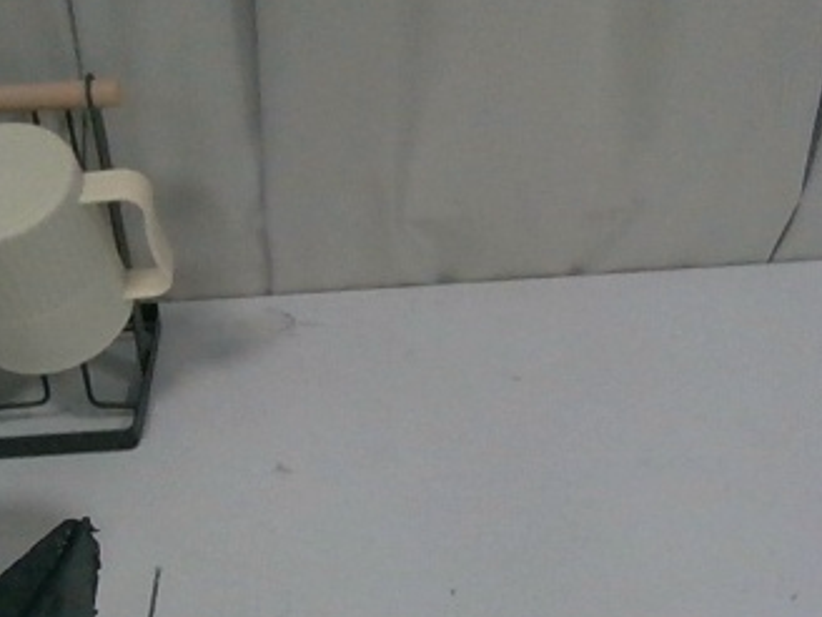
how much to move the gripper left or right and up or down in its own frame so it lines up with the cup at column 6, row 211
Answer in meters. It's 0.168 m to the left and 0.109 m down.
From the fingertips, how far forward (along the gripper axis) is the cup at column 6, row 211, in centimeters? The cup at column 6, row 211: 30.7 cm.
